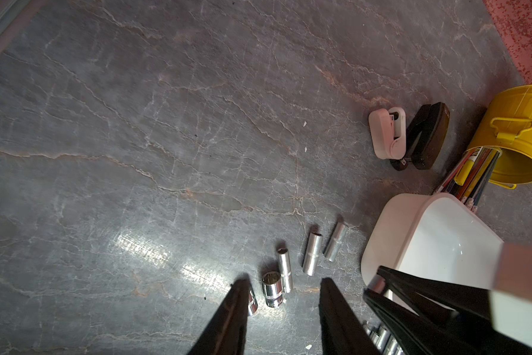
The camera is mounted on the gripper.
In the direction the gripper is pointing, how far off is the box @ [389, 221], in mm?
154
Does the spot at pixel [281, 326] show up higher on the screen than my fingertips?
no
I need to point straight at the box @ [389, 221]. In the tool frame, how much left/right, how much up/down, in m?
0.144 to the right, 0.087 down
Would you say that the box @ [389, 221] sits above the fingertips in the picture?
yes
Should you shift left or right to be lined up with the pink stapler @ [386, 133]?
right
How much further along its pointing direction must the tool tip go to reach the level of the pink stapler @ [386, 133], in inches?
7.7
